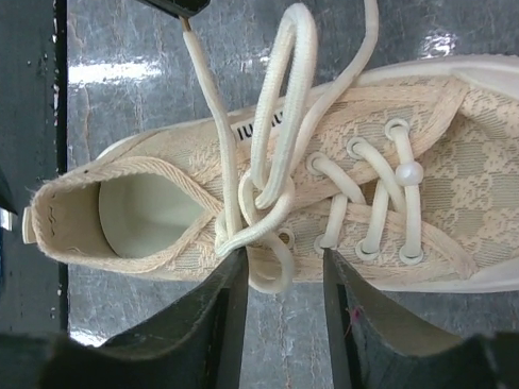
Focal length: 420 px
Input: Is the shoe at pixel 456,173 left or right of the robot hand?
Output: Right
